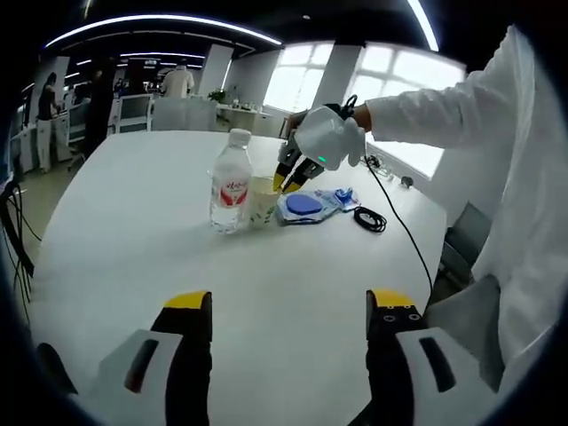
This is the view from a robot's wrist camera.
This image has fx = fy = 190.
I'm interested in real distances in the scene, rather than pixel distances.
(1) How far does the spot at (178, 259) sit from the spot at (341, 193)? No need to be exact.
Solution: roughly 22 inches
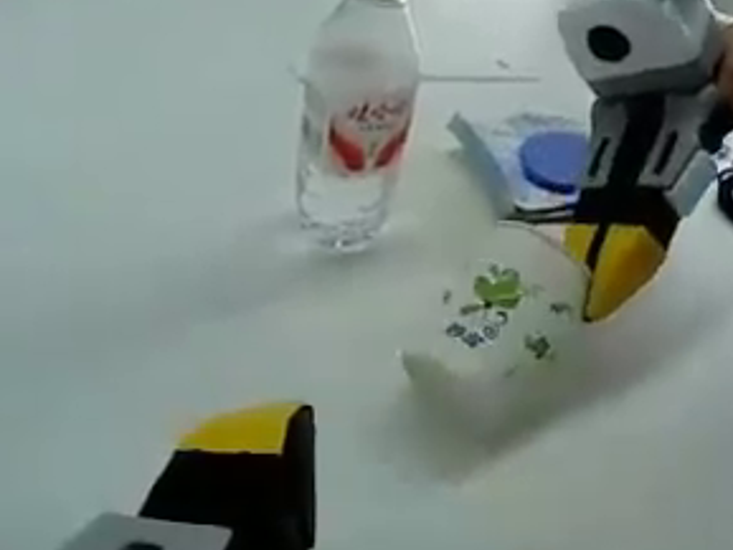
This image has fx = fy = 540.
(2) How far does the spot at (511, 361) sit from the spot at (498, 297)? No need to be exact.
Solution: roughly 1 inch
